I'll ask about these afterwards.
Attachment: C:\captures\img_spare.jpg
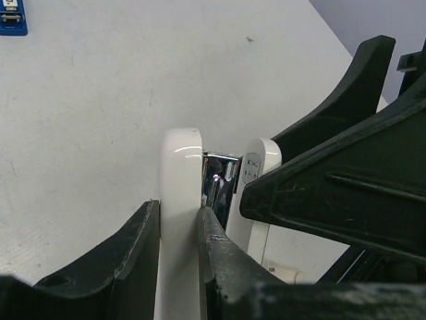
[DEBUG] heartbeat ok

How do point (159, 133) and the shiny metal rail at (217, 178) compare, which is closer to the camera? Comparing point (159, 133) with the shiny metal rail at (217, 178), the nearer to the camera is the shiny metal rail at (217, 178).
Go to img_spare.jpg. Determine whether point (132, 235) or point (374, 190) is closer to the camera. Between point (132, 235) and point (374, 190), the one that comes first in depth is point (132, 235).
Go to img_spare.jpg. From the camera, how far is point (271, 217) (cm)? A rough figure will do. Along the camera's viewing axis, point (271, 217) is 14 cm out.
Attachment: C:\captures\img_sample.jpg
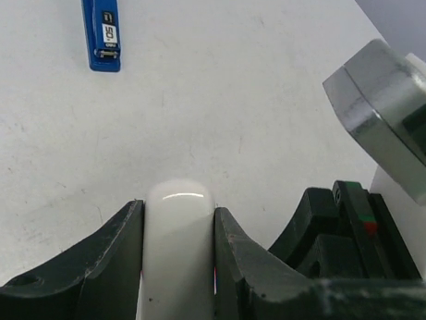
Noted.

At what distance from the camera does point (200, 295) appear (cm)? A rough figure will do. The z-distance from the camera to point (200, 295) is 12 cm.
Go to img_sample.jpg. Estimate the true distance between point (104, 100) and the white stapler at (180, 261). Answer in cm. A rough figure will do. The white stapler at (180, 261) lies at a distance from point (104, 100) of about 28 cm.
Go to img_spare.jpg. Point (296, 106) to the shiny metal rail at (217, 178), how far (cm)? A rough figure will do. From point (296, 106) to the shiny metal rail at (217, 178) it is 41 cm.
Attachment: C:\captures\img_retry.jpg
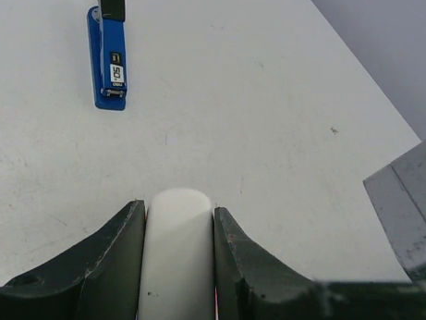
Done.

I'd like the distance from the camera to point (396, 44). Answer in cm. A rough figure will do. From where the picture was taken, point (396, 44) is about 65 cm away.
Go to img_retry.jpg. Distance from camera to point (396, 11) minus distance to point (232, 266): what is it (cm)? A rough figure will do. The difference in camera distance, point (396, 11) minus point (232, 266), is 55 cm.
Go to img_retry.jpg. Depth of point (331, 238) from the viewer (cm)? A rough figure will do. The range from the camera to point (331, 238) is 43 cm.
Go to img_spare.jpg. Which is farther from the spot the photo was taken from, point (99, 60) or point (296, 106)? Of point (99, 60) and point (296, 106), the more distant from the viewpoint is point (296, 106).
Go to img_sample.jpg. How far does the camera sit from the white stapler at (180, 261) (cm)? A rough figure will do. The camera sees the white stapler at (180, 261) at a depth of 12 cm.
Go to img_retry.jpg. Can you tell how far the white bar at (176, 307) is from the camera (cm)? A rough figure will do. Looking through the camera, the white bar at (176, 307) is about 11 cm away.
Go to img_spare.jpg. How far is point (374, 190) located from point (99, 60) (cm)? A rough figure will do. Going straight from point (374, 190) to point (99, 60) covers 37 cm.
